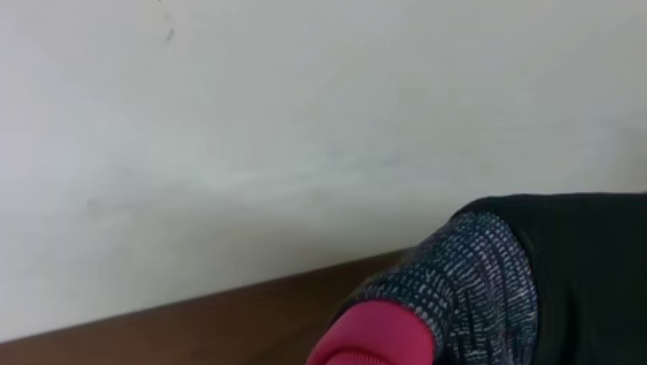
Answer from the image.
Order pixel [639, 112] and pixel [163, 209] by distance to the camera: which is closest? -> pixel [163, 209]
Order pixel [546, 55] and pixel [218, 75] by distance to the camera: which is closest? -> pixel [218, 75]
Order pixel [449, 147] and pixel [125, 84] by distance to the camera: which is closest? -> pixel [125, 84]
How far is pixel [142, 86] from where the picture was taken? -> 40.2 centimetres
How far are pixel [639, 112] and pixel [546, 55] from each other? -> 19.7 centimetres
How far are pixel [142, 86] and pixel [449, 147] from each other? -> 29.1 centimetres
